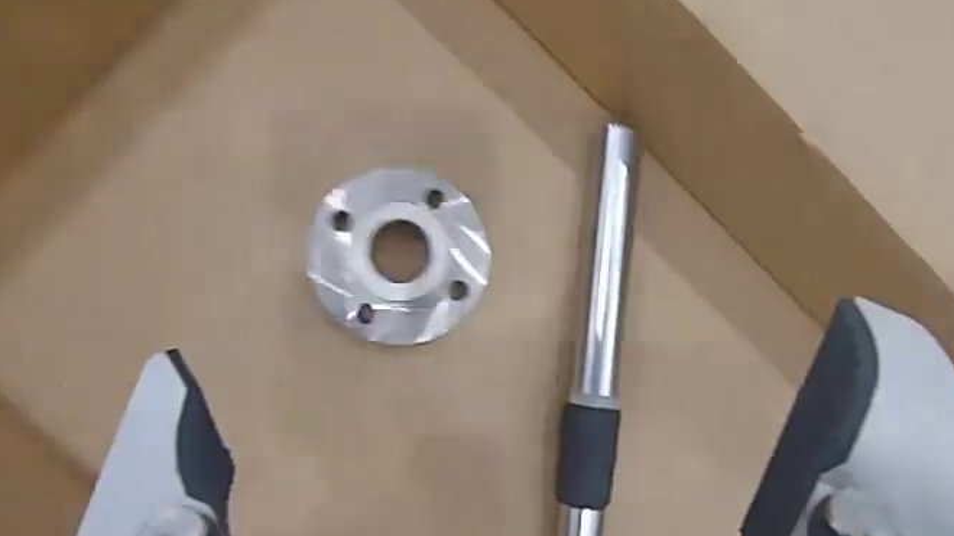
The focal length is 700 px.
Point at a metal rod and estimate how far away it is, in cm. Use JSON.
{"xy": [600, 356], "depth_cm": 22.8}
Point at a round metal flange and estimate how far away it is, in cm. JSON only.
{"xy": [401, 312], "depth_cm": 22.2}
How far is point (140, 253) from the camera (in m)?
0.22
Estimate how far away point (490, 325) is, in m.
0.23
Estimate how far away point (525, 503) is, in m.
0.24
